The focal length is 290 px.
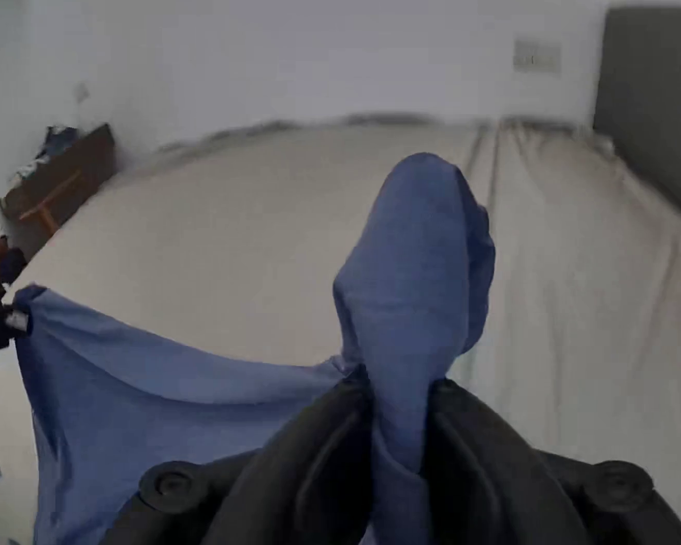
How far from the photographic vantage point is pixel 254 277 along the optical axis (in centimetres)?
44.3

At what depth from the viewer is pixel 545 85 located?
69.3 centimetres

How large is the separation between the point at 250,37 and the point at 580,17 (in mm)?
1161

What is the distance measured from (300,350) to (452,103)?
0.94m

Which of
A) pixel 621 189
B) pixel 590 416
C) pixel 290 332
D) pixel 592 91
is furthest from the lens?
pixel 592 91

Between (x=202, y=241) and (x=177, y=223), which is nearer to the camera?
(x=202, y=241)

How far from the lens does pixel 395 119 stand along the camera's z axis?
94.3 centimetres

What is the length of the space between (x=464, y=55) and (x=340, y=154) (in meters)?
0.55

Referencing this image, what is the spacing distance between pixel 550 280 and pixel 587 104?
0.91 m

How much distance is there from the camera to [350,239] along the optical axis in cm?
47.0

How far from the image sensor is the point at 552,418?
217 millimetres

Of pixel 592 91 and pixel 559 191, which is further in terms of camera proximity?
pixel 592 91

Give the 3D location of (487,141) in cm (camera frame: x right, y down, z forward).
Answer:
(40.8, -37.5, 70.8)

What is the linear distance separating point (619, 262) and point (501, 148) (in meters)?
0.47

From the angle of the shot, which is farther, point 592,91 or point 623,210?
point 592,91

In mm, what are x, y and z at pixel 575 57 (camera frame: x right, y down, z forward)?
(759, -725, 579)

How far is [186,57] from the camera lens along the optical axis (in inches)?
35.42

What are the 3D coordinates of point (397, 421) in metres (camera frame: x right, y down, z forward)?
(0.017, 0.050, 0.089)

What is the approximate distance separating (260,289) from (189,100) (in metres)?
1.12

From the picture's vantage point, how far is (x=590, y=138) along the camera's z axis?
0.65 metres

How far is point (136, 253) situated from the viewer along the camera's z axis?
0.56m

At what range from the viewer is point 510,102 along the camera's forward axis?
781 mm

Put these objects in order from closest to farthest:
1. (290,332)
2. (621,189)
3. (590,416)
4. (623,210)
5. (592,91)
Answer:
1. (590,416)
2. (290,332)
3. (623,210)
4. (621,189)
5. (592,91)
